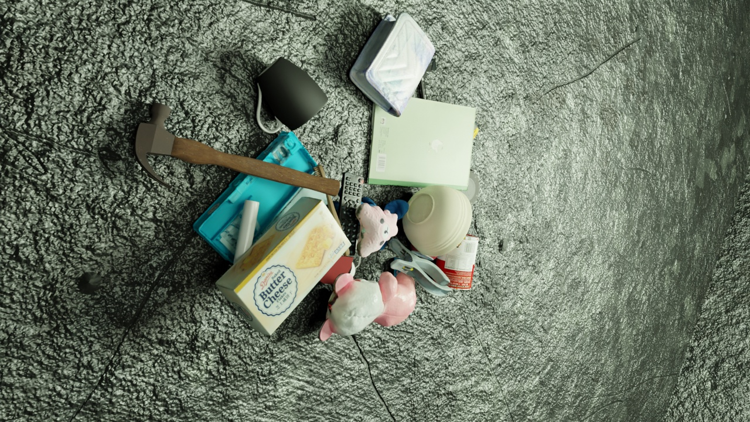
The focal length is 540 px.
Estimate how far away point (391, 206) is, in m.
1.007
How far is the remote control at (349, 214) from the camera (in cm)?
97.5
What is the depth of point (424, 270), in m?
1.067
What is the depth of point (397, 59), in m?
0.988
